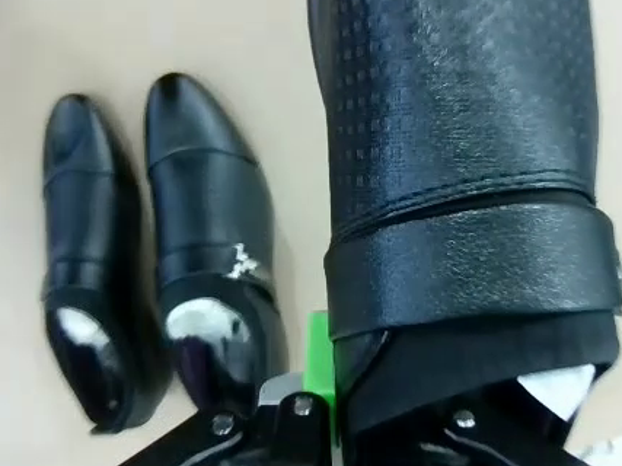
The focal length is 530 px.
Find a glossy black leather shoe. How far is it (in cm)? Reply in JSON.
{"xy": [222, 324], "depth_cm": 34.4}
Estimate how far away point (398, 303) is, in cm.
9.5
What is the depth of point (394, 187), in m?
0.100
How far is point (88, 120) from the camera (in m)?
0.394
